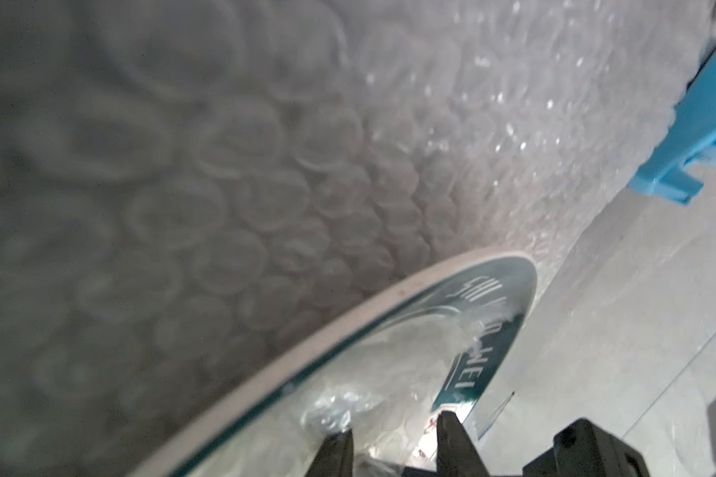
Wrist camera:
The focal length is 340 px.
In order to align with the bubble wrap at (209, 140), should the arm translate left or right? Left.
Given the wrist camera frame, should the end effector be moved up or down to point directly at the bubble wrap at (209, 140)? Up.
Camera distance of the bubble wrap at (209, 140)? Roughly 4.0 cm.
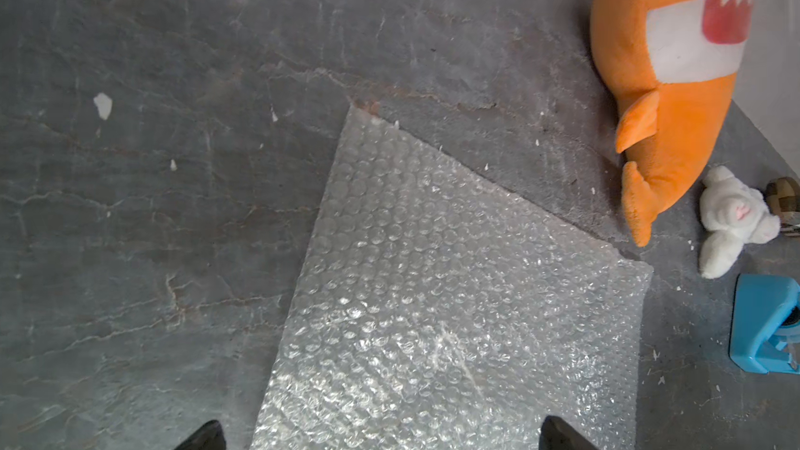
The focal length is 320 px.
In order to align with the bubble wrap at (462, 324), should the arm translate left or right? Right.
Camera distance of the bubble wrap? Roughly 21.2 cm.
